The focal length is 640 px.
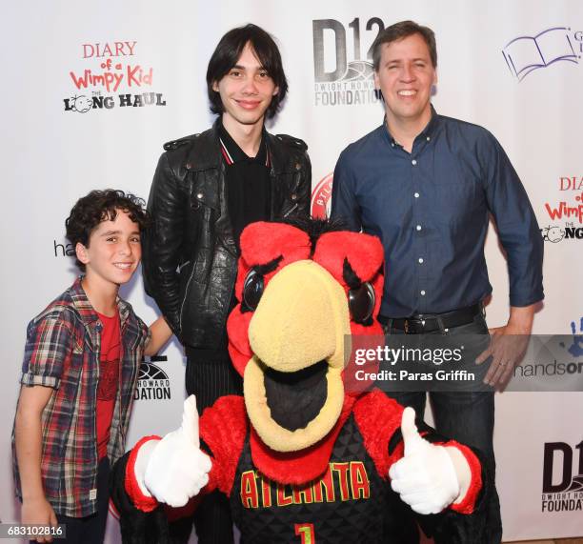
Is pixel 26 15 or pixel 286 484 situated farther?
pixel 26 15

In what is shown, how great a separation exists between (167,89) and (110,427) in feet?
4.04

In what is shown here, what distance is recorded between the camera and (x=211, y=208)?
194 cm

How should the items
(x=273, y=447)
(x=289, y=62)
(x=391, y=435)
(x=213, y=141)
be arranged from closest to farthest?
(x=273, y=447)
(x=391, y=435)
(x=213, y=141)
(x=289, y=62)

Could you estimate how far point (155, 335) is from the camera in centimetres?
222

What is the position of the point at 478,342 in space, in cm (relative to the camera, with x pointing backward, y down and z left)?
(-200, 22, -58)

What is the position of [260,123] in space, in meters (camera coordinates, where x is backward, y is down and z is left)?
(-2.03, -0.47, 0.10)

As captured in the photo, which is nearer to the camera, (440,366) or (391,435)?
(391,435)

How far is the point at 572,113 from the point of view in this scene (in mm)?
2381

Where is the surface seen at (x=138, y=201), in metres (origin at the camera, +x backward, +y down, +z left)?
(-2.46, -0.27, 0.59)

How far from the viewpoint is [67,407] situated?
177cm

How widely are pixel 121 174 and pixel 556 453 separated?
6.71 ft

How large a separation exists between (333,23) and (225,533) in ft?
5.90

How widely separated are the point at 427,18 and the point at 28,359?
5.81ft

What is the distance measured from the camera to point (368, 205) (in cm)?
202

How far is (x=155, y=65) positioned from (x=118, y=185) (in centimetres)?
47

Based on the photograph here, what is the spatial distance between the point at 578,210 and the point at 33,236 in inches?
82.3

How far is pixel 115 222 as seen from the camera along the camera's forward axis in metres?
1.90

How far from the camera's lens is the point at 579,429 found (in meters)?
2.57

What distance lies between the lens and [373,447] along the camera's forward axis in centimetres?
142

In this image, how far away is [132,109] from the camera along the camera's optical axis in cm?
239

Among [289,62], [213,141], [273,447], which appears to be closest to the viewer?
[273,447]

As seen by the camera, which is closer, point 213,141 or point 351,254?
point 351,254
